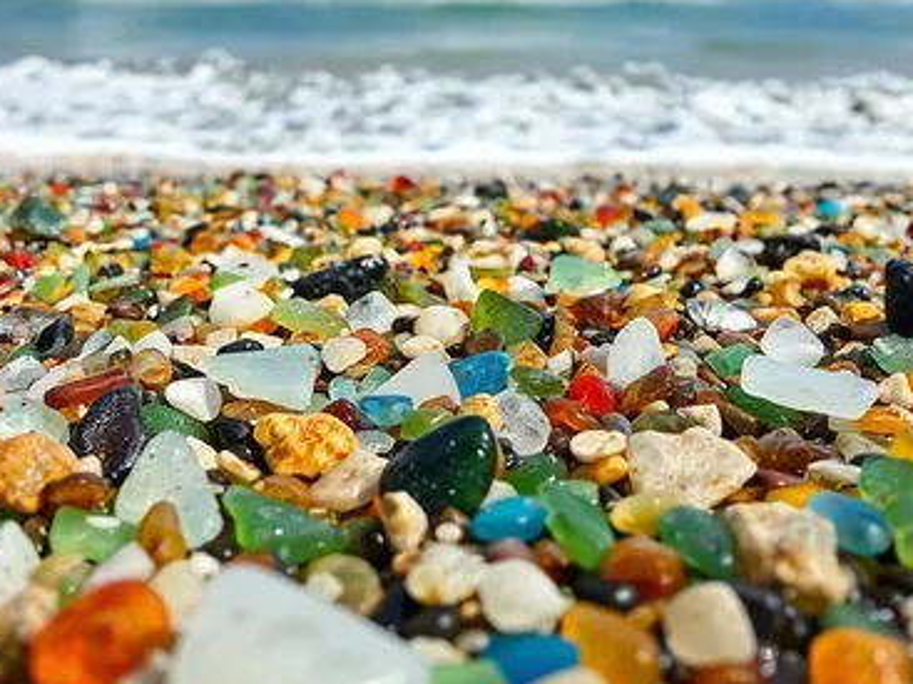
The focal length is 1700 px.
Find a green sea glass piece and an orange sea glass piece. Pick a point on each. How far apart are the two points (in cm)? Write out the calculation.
Green sea glass piece: pixel (282, 528), depth ≈ 19.2 cm
Orange sea glass piece: pixel (98, 640), depth ≈ 16.3 cm
Gap across the image ≈ 1.6 cm
Depth gap = 19.2 - 16.3 = 2.9 cm
Distance = √(gap across the image² + depth gap²) = √(1.6² + 2.9²) = 3.3 cm
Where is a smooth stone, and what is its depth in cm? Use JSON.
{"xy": [287, 680], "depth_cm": 15.3}
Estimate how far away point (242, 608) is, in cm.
16.1
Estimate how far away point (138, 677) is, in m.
0.161
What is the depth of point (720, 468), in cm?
20.4
